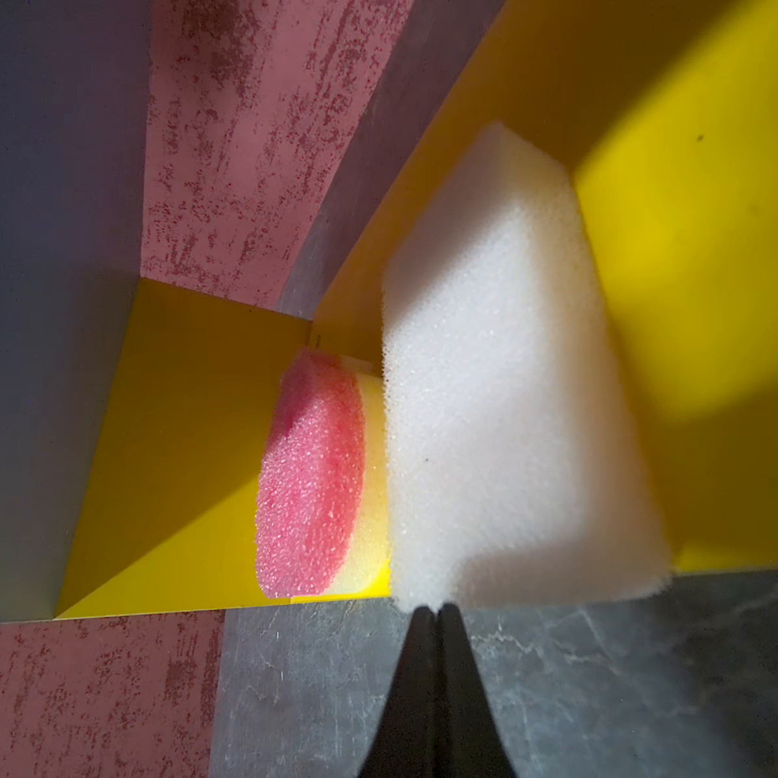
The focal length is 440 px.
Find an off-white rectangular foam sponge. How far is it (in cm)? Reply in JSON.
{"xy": [508, 404], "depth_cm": 9.5}
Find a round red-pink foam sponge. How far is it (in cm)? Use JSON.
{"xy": [312, 472], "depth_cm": 16.4}
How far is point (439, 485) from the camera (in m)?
0.111
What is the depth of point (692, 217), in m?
0.093
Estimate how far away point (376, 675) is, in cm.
19.7
